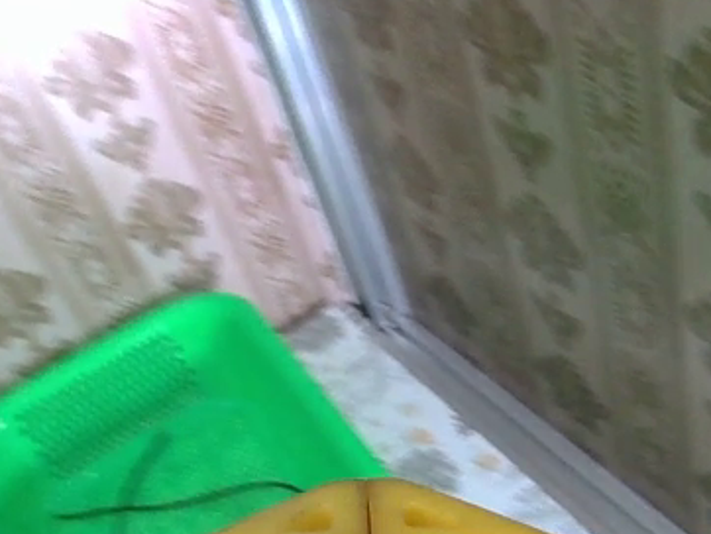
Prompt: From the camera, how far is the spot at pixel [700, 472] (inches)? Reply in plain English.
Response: The camera depth at the spot at pixel [700, 472] is 18.0 in.

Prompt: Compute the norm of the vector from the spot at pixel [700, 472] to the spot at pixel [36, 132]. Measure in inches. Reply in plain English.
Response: In the real scene, the spot at pixel [700, 472] and the spot at pixel [36, 132] are separated by 19.7 in, point to point.

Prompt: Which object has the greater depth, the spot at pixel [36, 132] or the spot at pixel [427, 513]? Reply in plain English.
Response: From the camera's viewpoint, the farther of the spot at pixel [36, 132] and the spot at pixel [427, 513] is the spot at pixel [36, 132].

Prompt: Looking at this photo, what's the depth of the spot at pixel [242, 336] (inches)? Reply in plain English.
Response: Seen from the camera, the spot at pixel [242, 336] lies at a depth of 23.9 in.

